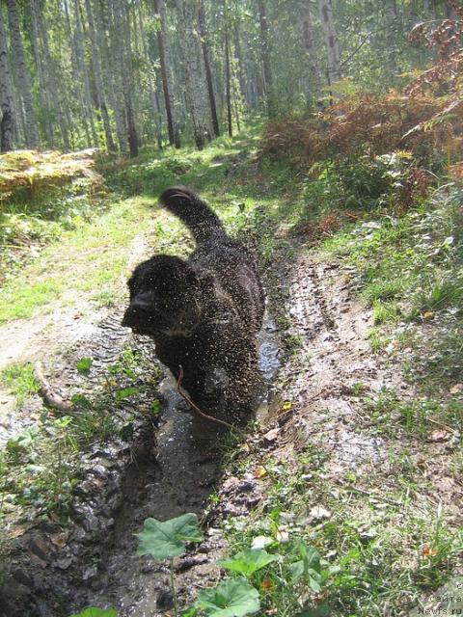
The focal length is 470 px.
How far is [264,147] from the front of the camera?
1304 cm

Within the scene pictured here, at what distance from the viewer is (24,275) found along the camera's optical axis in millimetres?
7641

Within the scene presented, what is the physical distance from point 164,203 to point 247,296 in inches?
52.9

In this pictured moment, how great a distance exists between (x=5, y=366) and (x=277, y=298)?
10.6 ft

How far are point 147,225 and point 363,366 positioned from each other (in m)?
6.92

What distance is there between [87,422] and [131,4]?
2841 centimetres

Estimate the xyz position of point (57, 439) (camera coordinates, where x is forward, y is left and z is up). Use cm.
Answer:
(359, 133, -100)

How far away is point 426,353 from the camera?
350 cm

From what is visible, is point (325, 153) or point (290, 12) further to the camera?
point (290, 12)

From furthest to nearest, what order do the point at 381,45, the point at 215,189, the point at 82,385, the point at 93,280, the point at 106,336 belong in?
the point at 381,45 → the point at 215,189 → the point at 93,280 → the point at 106,336 → the point at 82,385

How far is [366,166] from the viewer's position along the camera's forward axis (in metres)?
7.38

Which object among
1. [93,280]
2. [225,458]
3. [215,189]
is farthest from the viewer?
[215,189]

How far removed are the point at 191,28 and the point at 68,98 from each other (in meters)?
19.7

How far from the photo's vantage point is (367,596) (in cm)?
197

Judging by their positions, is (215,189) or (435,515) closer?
(435,515)

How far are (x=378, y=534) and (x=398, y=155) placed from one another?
5.32 m

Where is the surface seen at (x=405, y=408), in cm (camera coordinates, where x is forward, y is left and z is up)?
(303, -112, -64)

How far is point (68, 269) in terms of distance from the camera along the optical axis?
7.59m

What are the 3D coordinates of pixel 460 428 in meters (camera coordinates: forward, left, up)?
(2.77, -1.35, -0.71)

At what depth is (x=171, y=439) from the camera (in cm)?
405

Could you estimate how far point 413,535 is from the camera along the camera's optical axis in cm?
215

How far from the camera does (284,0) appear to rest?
1844cm

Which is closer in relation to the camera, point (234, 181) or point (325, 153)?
point (325, 153)
